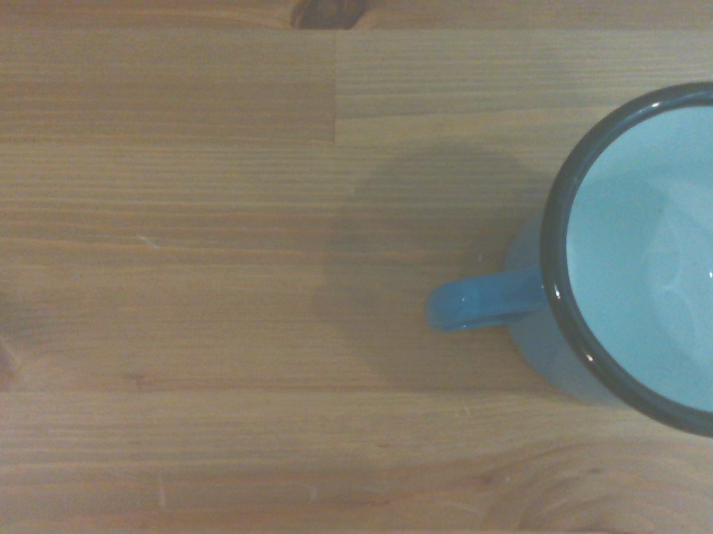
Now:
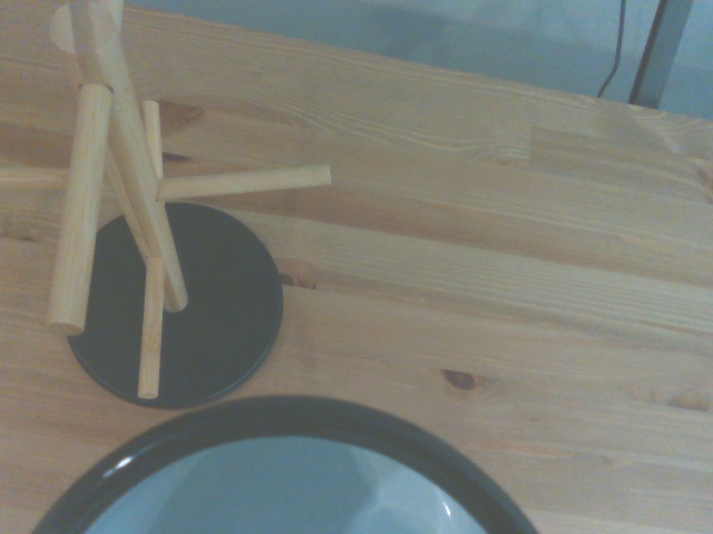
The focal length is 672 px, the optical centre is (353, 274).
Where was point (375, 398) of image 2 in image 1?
out of view
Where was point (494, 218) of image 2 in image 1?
out of view
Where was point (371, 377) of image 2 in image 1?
out of view
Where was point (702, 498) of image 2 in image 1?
out of view
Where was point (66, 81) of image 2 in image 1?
out of view
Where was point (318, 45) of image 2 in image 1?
out of view
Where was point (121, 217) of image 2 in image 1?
out of view
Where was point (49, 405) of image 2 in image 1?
out of view
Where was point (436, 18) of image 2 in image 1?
out of view
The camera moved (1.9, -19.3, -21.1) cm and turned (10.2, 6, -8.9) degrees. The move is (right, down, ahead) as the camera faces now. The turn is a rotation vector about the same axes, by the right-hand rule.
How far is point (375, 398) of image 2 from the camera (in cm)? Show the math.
Same point in image 1: out of view, so can't triangulate
Estimated depth ~ 51.0 cm
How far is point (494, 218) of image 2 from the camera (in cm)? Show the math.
Same point in image 1: out of view, so can't triangulate
Estimated depth ~ 57.1 cm
